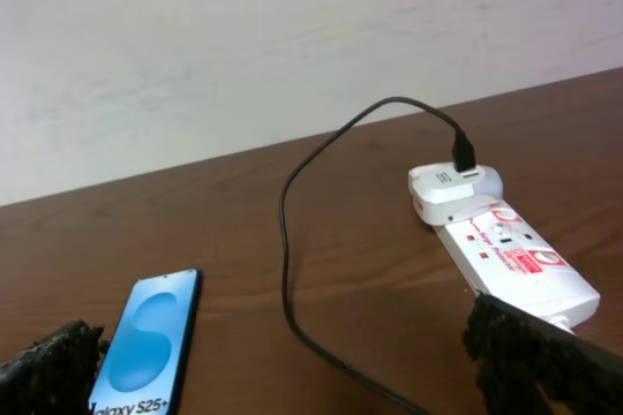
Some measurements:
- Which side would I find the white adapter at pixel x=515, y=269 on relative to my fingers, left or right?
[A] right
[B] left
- [A] right
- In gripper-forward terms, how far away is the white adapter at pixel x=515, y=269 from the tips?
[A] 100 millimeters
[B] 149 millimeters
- [B] 149 millimeters
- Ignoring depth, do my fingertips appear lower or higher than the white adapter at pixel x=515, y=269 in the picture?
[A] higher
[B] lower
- [B] lower
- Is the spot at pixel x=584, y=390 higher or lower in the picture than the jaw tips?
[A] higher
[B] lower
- [B] lower
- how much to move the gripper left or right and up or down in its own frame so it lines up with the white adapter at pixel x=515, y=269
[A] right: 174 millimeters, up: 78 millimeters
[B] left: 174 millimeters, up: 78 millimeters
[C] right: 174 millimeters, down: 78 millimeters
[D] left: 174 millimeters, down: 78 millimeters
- [C] right: 174 millimeters, down: 78 millimeters
